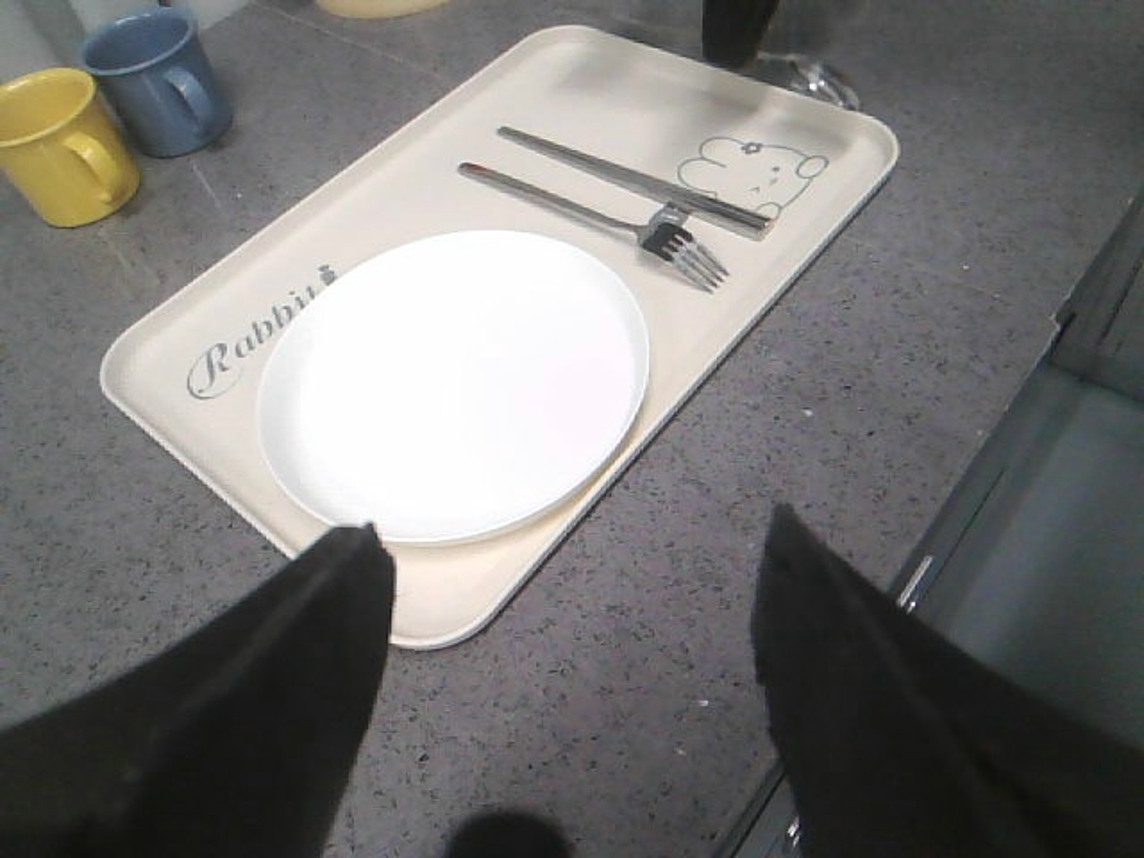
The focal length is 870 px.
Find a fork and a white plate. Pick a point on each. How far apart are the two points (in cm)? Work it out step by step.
Fork: pixel (662, 236), depth ≈ 44.6 cm
White plate: pixel (462, 379), depth ≈ 42.0 cm
Difference in the image plane ≈ 12.3 cm
Depth difference = 44.6 - 42.0 = 2.6 cm
Total distance = sqrt(difference in the image plane^2 + depth difference^2) = sqrt(12.3^2 + 2.6^2) = 12.6 cm
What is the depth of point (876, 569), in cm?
33.8
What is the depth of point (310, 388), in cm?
42.4
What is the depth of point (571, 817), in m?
0.299
